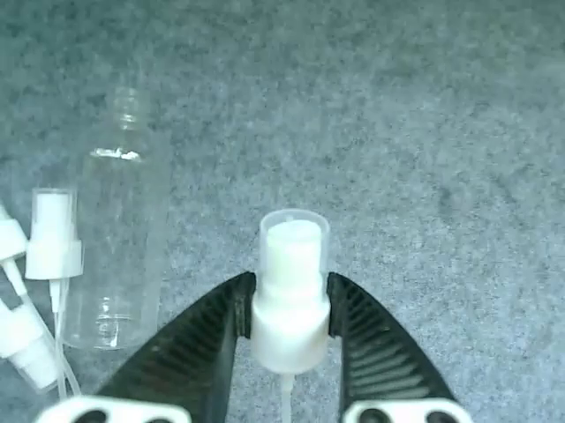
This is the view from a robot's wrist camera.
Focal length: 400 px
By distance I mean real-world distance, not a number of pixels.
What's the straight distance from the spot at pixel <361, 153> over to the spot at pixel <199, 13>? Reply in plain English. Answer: Between the spot at pixel <361, 153> and the spot at pixel <199, 13>, the distance is 4.2 inches.
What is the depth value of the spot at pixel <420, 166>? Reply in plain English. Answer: The z-distance from the camera to the spot at pixel <420, 166> is 8.4 inches.
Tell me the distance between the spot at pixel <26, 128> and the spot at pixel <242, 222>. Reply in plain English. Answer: As the crow flies, the spot at pixel <26, 128> to the spot at pixel <242, 222> is 4.5 inches.
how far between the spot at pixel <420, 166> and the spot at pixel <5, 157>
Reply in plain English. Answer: A straight line from the spot at pixel <420, 166> to the spot at pixel <5, 157> would be 8.3 inches long.
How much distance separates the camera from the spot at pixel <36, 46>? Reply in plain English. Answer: Along the camera's viewing axis, the spot at pixel <36, 46> is 7.6 inches out.
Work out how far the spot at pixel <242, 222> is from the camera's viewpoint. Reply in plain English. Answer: The range from the camera to the spot at pixel <242, 222> is 8.2 inches.
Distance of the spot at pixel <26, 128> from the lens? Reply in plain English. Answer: From where the picture was taken, the spot at pixel <26, 128> is about 7.7 inches away.
